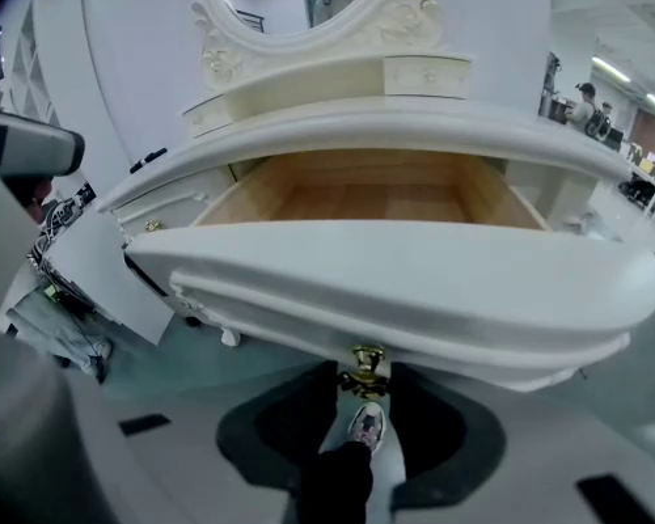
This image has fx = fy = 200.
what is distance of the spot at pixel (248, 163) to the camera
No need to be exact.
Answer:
Approximately 26 cm
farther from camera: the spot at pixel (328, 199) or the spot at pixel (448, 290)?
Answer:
The spot at pixel (328, 199)
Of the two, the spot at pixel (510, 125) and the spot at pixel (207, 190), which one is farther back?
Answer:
The spot at pixel (207, 190)
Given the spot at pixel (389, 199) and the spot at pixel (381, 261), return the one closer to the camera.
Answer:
The spot at pixel (381, 261)
